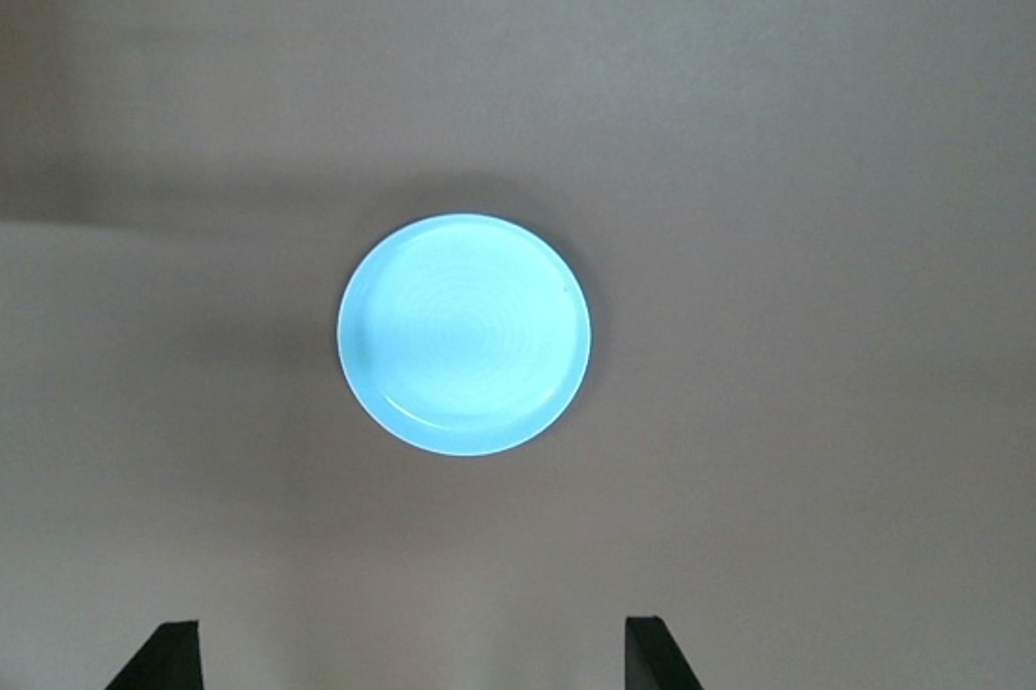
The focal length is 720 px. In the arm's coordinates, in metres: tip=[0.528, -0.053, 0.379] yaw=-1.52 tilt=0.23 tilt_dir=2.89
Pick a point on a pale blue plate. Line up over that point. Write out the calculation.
Pale blue plate: pixel (465, 333)
Where the gripper would land: (476, 278)
Offset right in the picture: about -0.008 m
Offset up in the picture: about -0.043 m
Picture right, in the arm's axes = (cos(yaw), sin(yaw)) = (cos(-1.52), sin(-1.52)) = (0.051, -0.999)
Picture up, in the arm's axes = (-sin(yaw), cos(yaw)) = (0.999, 0.051)
Move = offset right * picture right + offset up * picture up = -0.008 * (0.051, -0.999) + (-0.043) * (0.999, 0.051) = (-0.043, 0.006) m
Target = tip + move = (0.528, -0.053) + (-0.043, 0.006) = (0.485, -0.047) m
Distance to move = sqrt((-0.043)^2 + 0.006^2) = 0.043 m
Already lined up (within 0.02 m)? 0.043 >= 0.02, so no
